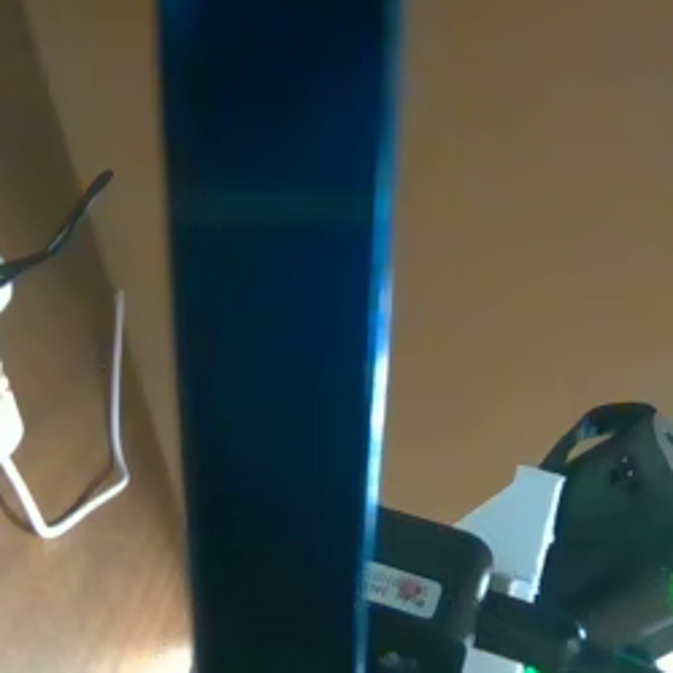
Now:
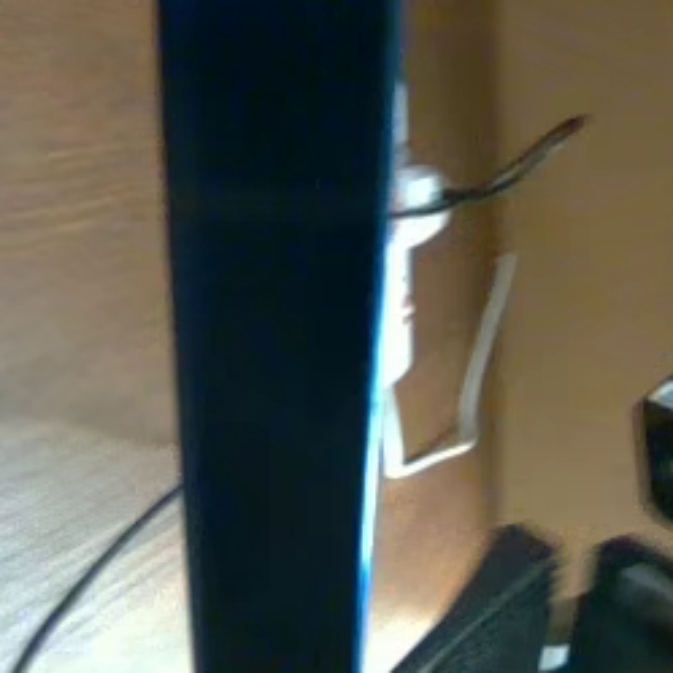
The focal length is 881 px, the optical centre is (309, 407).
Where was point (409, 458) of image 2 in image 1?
[58, 516]
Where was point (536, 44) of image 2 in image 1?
[83, 93]
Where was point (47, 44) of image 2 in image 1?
out of view
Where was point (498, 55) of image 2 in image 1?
[51, 109]
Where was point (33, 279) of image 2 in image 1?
out of view
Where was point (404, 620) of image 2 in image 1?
[104, 667]
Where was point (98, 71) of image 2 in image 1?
out of view
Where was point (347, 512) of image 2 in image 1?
on the gripper
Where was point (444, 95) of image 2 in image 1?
out of view
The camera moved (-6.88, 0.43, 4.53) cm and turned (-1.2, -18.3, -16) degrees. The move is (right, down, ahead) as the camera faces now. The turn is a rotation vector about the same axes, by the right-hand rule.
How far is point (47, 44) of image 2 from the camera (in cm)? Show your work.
Match in image 1: out of view, so can't triangulate
Depth by eye ≈ 34.9 cm
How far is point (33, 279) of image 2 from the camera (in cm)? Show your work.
Match in image 1: out of view, so can't triangulate
Depth by eye ≈ 35.3 cm
